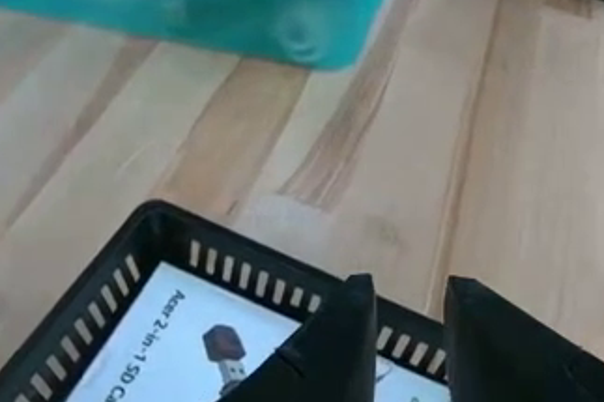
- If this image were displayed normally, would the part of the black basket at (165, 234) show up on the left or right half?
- Left.
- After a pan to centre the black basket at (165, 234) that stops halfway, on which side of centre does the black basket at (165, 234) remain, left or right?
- Left.
